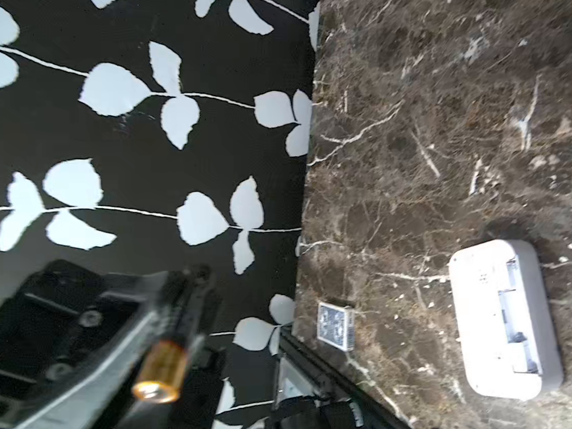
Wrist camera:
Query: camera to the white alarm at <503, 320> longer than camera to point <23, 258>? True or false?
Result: false
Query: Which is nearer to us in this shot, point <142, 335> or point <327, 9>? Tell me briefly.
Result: The nearer one is point <142, 335>.
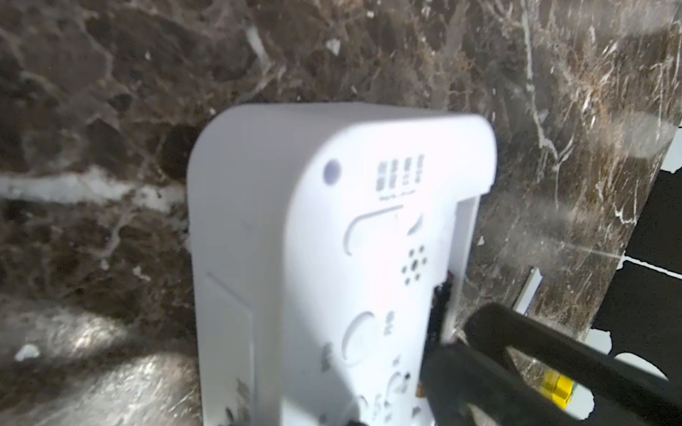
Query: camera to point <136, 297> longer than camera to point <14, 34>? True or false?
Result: true
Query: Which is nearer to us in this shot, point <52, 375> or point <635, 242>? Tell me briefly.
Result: The nearer one is point <52, 375>.
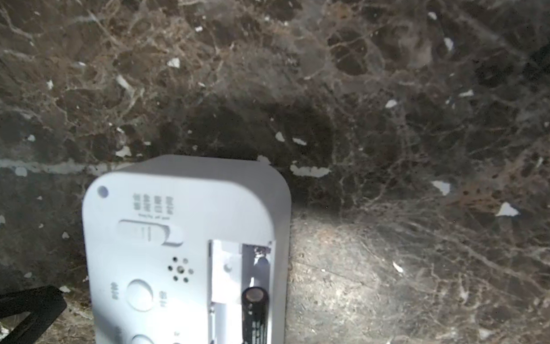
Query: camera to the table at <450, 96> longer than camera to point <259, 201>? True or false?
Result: true
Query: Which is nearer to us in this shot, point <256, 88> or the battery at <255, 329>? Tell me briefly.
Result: The nearer one is the battery at <255, 329>.
